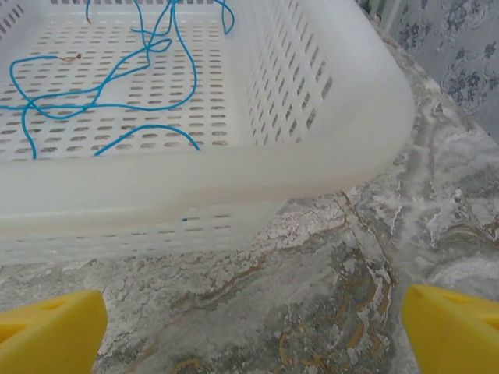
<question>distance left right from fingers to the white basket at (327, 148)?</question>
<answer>right by 1.6 cm</answer>
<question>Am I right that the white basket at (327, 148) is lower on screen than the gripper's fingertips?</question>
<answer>no</answer>
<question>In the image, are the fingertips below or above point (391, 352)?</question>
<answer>above</answer>
